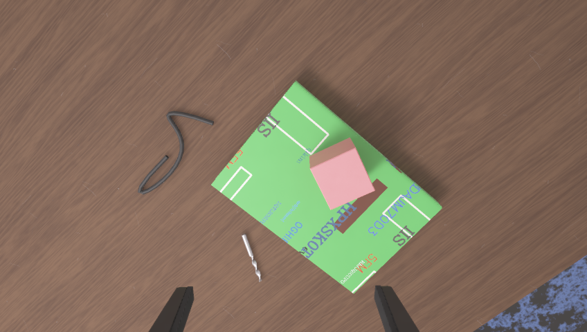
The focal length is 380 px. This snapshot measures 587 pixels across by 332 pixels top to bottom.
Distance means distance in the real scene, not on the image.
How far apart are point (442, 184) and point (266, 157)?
7.13 inches

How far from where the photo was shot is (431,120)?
0.37m

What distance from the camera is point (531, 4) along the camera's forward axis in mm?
335

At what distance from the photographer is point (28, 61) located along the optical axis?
1.184 ft

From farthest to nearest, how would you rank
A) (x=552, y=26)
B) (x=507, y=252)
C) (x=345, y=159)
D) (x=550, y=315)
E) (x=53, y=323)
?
1. (x=550, y=315)
2. (x=53, y=323)
3. (x=507, y=252)
4. (x=552, y=26)
5. (x=345, y=159)

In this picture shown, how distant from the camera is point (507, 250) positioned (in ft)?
1.32

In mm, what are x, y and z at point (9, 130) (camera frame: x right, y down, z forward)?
(-286, -36, 381)

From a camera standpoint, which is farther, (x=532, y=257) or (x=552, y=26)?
(x=532, y=257)

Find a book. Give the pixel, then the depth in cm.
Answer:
[300,203], 37.4 cm

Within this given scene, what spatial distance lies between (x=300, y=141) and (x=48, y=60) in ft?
0.83

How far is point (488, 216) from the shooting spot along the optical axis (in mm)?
393

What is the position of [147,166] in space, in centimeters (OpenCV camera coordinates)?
(-15.0, 0.0, 38.7)

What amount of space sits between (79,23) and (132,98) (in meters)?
0.08

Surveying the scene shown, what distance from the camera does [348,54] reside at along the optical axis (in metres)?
0.35

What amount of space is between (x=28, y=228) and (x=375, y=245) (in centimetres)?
37.3

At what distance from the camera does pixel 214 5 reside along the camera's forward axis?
343 mm

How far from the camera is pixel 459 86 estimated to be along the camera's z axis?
0.36 meters

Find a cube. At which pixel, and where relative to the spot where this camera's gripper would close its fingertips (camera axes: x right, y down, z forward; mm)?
[340, 173], offset (44, -45, 164)

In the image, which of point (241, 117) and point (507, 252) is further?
point (507, 252)
